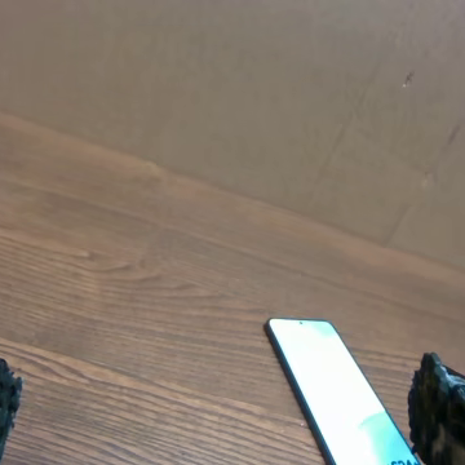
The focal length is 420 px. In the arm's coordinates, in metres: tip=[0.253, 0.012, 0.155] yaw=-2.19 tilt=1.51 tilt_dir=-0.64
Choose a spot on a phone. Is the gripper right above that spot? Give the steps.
Phone: pixel (354, 428)
Where the gripper would land: below the picture
Offset right in the picture ≈ 0.170 m
Offset up in the picture ≈ 0.136 m
Picture right, in the arm's axes = (cos(yaw), sin(yaw)) = (cos(-2.19), sin(-2.19)) = (-0.580, -0.814)
Picture up, in the arm's axes = (-sin(yaw), cos(yaw)) = (0.814, -0.580)
Move = offset right × picture right + offset up × picture up = 0.170 × (-0.580, -0.814) + 0.136 × (0.814, -0.580) = (0.012, -0.217) m
New position = tip + move = (0.253, 0.012) + (0.012, -0.217) = (0.265, -0.205) m
Distance to move = √(0.012² + (-0.217)²) = 0.217 m
Lined up (within 0.02 m)? 0.217 ≥ 0.02, so no
